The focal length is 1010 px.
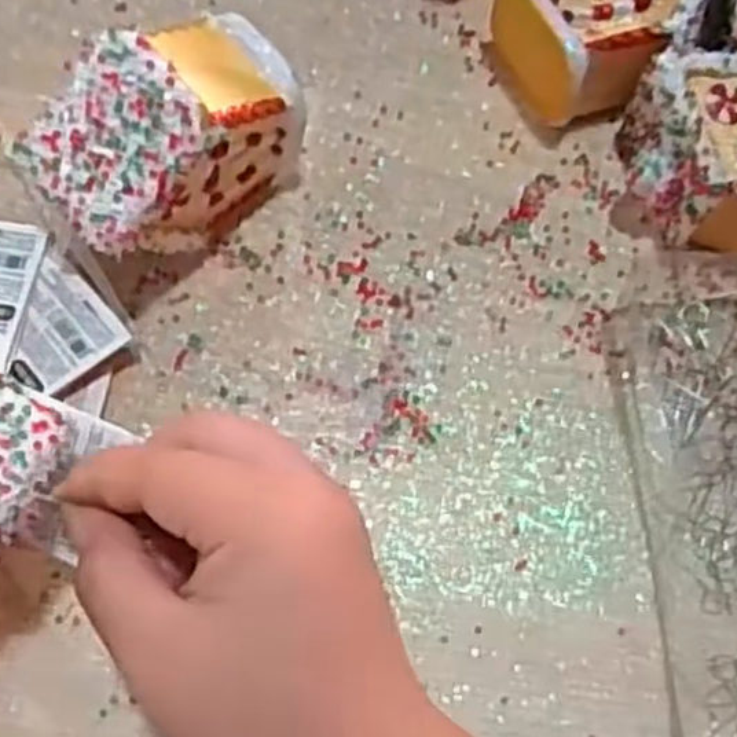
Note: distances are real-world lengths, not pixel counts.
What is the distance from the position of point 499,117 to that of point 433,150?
29mm

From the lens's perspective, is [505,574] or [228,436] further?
[505,574]

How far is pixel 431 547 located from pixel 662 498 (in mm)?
84

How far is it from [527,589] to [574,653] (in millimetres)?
27

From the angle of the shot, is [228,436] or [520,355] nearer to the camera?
[228,436]

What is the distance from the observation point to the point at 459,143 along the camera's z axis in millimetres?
393

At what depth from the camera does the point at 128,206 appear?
12.75 inches

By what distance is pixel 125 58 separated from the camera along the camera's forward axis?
324mm

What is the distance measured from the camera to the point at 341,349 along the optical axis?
1.197 feet

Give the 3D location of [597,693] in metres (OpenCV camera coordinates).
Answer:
(0.079, 0.111, 0.326)

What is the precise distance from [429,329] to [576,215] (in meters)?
0.073

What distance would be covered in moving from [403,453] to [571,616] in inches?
3.21

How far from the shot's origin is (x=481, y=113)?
397mm

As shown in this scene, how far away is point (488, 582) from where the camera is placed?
1.110ft

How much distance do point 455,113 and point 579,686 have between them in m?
0.219

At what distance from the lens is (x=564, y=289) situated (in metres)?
0.373

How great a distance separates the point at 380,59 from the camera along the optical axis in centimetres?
40.4

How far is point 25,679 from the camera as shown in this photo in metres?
0.329

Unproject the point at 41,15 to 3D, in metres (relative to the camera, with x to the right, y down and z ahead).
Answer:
(-0.120, -0.129, 0.410)

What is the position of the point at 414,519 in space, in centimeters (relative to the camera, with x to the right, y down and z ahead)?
(1.7, 5.3, 34.4)
